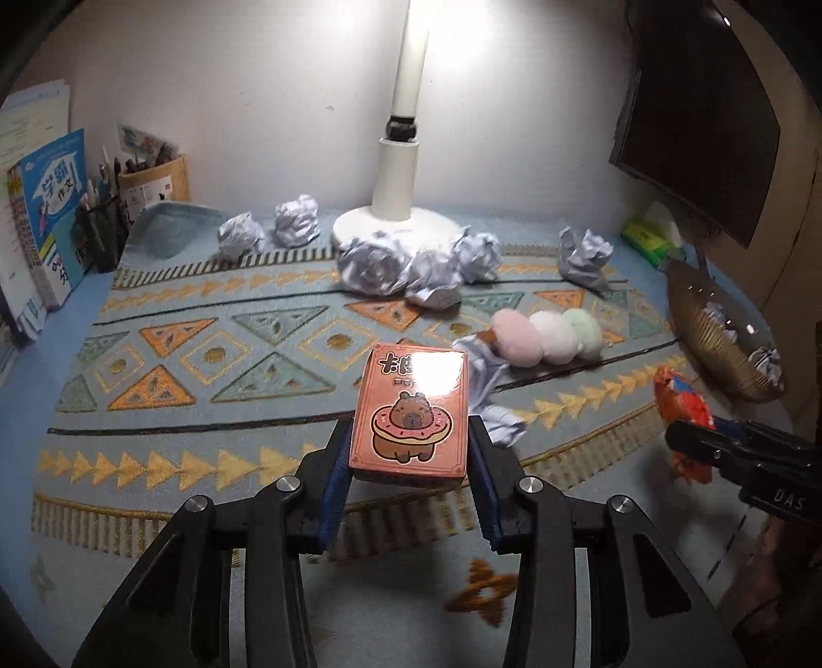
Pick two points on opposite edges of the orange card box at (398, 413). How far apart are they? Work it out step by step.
Physical size: about 3.6 cm
Edge pixels: (356, 410), (467, 420)
Size in the image = sqrt((467 - 356)^2 + (420 - 410)^2) = 111 px
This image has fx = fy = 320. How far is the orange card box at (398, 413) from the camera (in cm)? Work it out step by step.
Distance = focal length * physical size / size in the image = 320 * 3.6 / 111 = 10.4 cm
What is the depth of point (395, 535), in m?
0.141
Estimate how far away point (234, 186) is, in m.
0.336
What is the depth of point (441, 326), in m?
0.262
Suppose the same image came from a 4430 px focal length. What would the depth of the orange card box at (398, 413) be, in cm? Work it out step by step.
Distance = focal length * physical size / size in the image = 4430 * 3.6 / 111 = 143.7 cm
